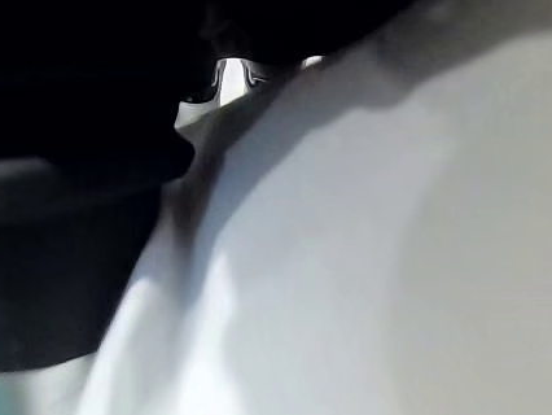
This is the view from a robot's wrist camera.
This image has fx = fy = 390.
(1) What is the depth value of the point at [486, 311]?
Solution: 2.6 in
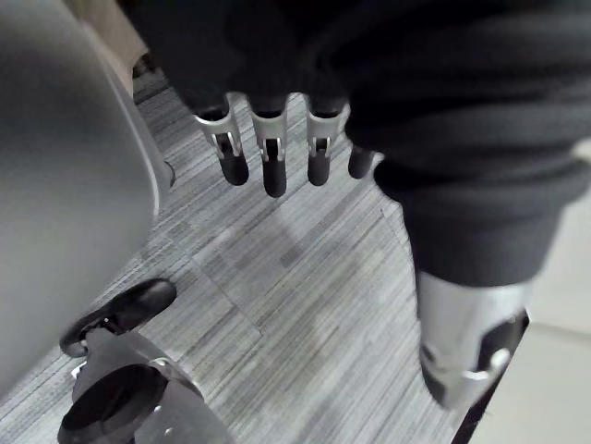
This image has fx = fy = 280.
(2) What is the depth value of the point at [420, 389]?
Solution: 35.0 in
